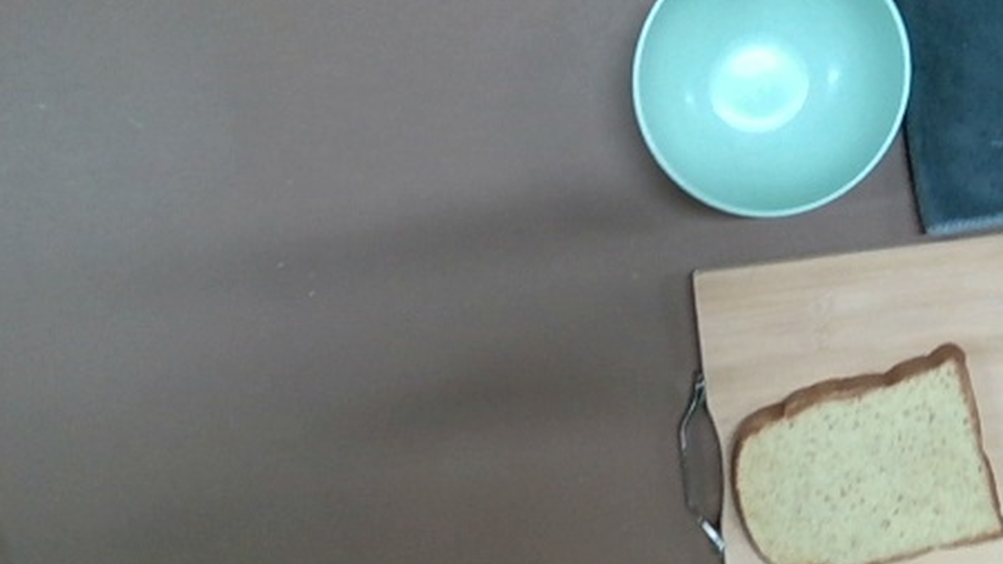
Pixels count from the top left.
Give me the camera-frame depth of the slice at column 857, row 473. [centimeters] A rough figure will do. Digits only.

49

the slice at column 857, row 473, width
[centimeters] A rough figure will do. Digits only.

14

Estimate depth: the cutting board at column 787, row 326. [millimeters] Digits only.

488

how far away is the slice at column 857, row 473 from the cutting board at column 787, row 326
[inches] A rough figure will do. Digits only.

4

